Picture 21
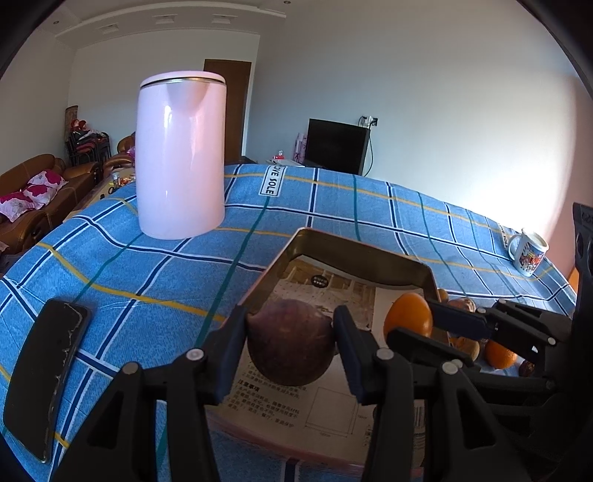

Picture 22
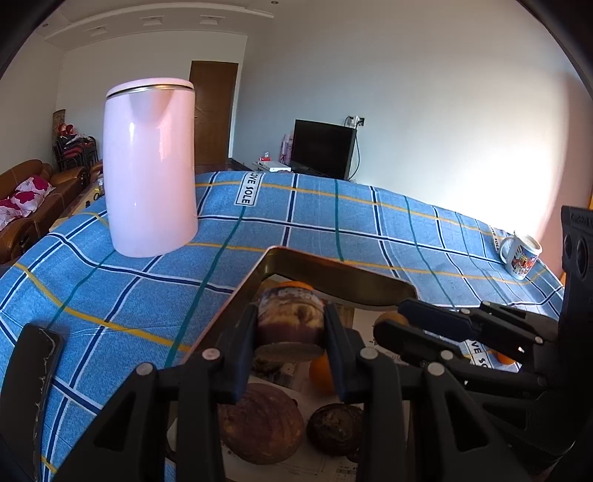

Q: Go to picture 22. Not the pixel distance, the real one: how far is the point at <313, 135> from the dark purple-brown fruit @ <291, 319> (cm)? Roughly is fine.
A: The straight-line distance between the point at <313, 135> and the dark purple-brown fruit @ <291, 319> is 194 cm.
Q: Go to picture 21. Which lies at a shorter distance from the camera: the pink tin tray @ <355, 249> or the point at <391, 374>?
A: Looking at the pink tin tray @ <355, 249> and the point at <391, 374>, the camera sits closer to the point at <391, 374>.
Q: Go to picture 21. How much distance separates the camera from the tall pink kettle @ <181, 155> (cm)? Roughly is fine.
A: The camera sees the tall pink kettle @ <181, 155> at a depth of 23 cm.
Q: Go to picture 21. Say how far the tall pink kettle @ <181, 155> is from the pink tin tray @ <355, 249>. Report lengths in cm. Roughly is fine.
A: The pink tin tray @ <355, 249> lies at a distance from the tall pink kettle @ <181, 155> of about 23 cm.
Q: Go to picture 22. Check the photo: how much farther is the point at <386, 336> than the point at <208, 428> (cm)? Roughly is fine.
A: Along the optical axis, the point at <386, 336> is offset behind the point at <208, 428> by 7 cm.
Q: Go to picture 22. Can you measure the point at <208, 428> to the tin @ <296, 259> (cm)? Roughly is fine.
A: The 3D distance between the point at <208, 428> and the tin @ <296, 259> comes to 18 cm.
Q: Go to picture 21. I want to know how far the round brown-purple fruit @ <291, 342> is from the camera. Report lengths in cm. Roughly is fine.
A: The camera's distance to the round brown-purple fruit @ <291, 342> comes out to 10 cm.
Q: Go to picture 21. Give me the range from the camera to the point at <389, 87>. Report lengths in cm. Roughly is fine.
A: The z-distance from the camera to the point at <389, 87> is 124 cm.
